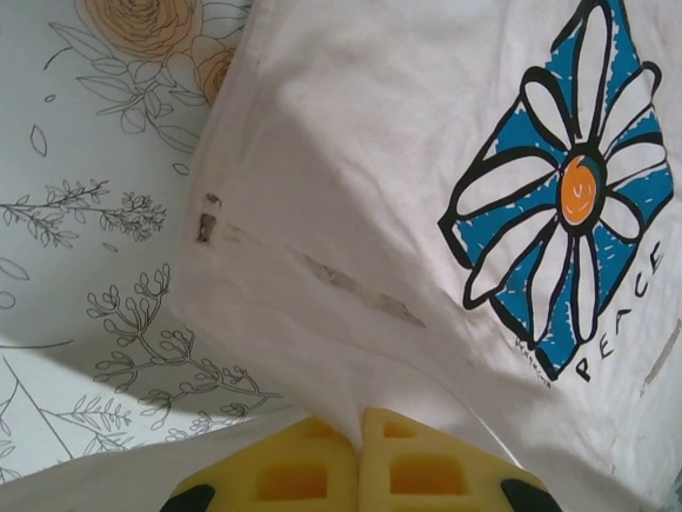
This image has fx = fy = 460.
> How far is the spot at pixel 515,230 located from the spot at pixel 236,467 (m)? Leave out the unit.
0.259
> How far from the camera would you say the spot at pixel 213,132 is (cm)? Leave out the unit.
18.5
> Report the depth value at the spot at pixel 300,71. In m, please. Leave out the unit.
0.198
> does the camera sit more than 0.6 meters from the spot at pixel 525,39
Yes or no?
No
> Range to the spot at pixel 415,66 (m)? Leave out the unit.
0.228
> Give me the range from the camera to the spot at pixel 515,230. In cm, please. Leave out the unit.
29.0
